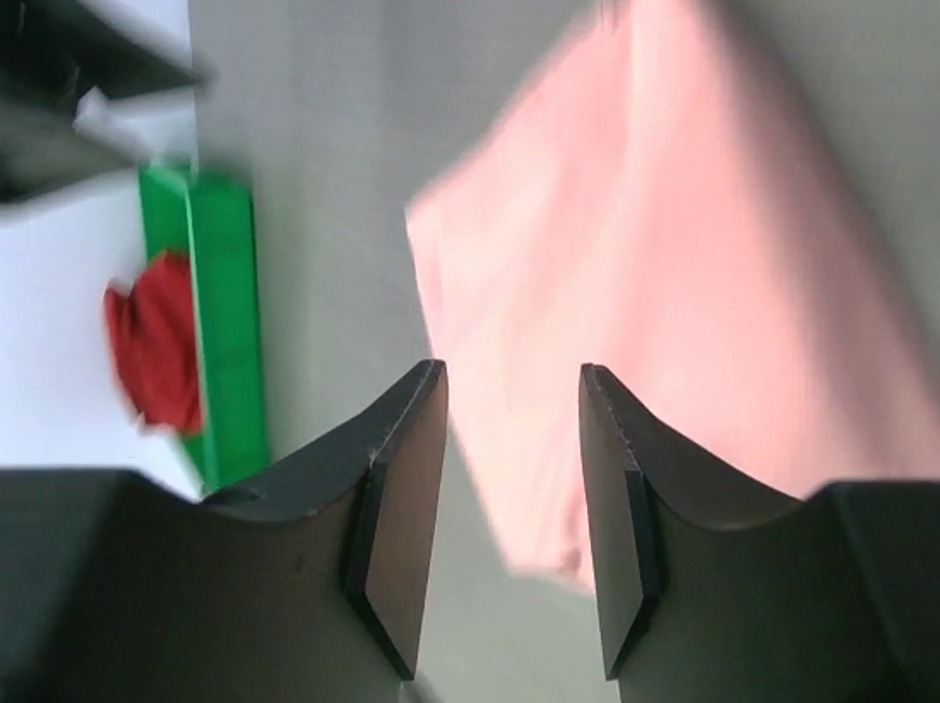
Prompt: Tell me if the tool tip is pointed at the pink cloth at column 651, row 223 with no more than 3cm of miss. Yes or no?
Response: No.

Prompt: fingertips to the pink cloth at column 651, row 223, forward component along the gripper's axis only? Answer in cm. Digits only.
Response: 8.1

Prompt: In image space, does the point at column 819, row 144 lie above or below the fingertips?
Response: Above.

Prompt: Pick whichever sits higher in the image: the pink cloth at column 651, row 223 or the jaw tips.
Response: The pink cloth at column 651, row 223.

